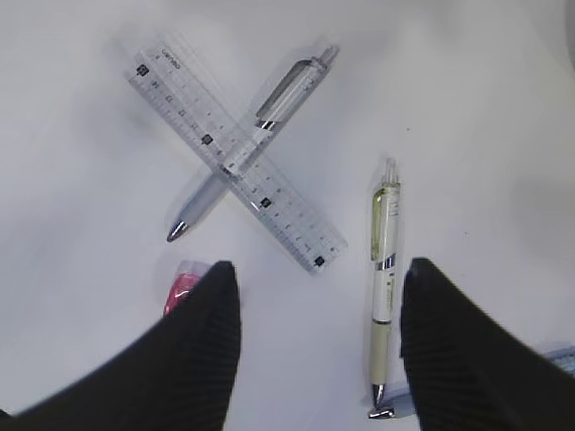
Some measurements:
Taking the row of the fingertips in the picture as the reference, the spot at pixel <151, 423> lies below it.
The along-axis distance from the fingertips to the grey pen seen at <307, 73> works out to 186mm.
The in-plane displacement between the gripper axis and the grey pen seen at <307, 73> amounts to 3mm to the left and 6mm up.
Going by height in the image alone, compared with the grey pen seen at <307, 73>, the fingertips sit lower.
